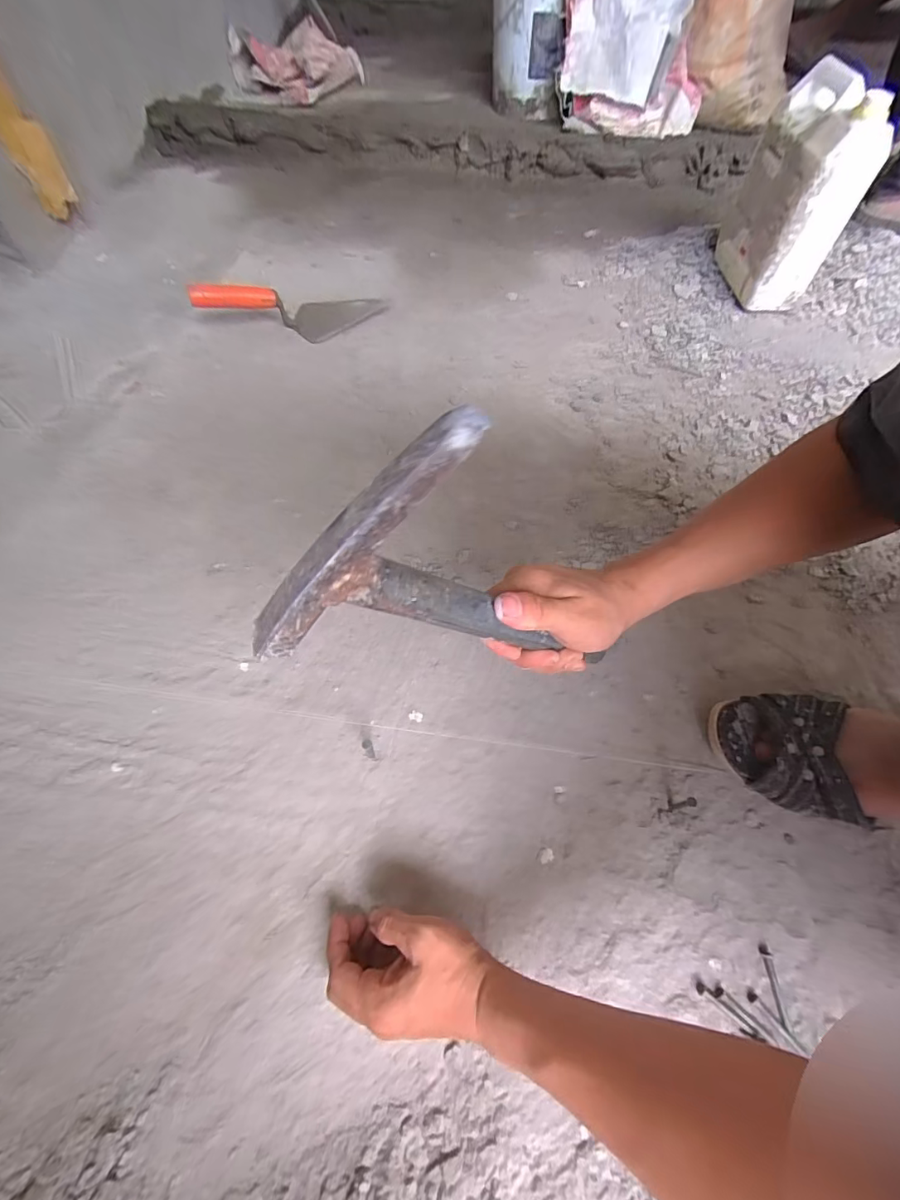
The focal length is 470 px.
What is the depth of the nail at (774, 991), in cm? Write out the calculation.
Opposite edges: (762, 942), (786, 1030)
True size ≈ 7.1 cm
Size in pixels = √((786 − 762)² + (1030 − 942)²) = 91 px
Distance from the camera = focal length × true size / size in pixels = 470 × 7.1 / 91 = 36.7 cm
